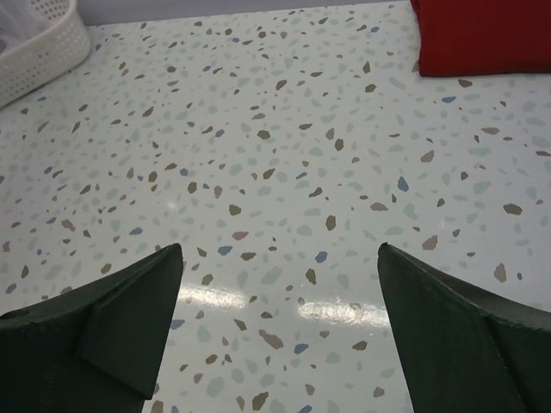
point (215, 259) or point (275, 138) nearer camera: point (215, 259)
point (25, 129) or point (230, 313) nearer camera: point (230, 313)
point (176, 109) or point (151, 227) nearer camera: point (151, 227)
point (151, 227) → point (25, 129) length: 366 millimeters
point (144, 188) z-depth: 494 millimeters
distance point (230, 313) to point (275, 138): 252 millimeters
